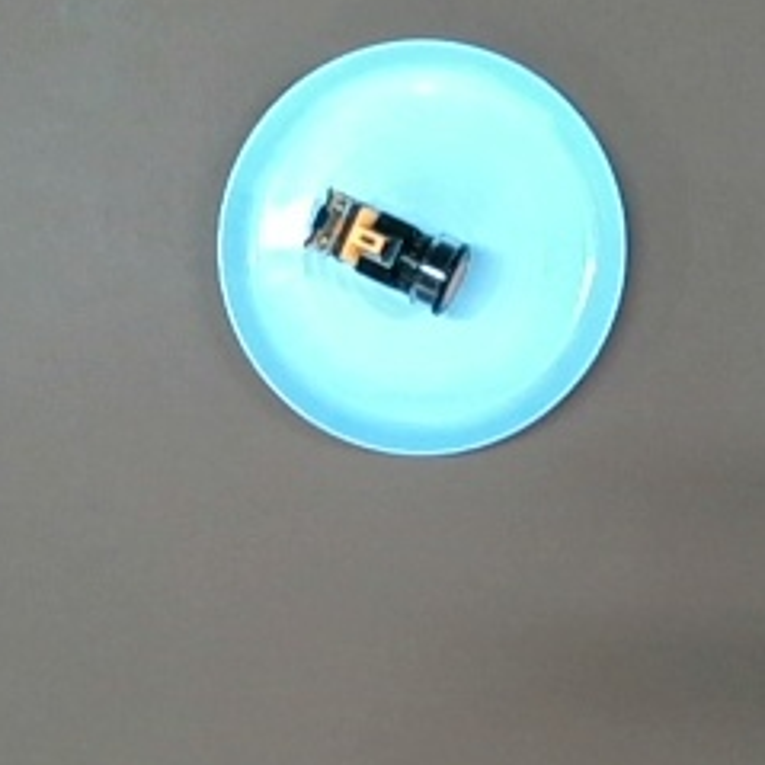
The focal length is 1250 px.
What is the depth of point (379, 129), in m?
0.568
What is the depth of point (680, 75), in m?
0.568
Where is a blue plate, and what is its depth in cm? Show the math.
Position in the image: (433, 132)
Endpoints: (422, 43), (422, 452)
Apparent size = 452 - 43 = 409 px
Actual size ~ 18.5 cm
Distance = focal length * actual size / apparent size = 1250 * 18.5 / 409 = 56.5 cm
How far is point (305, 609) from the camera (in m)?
0.606
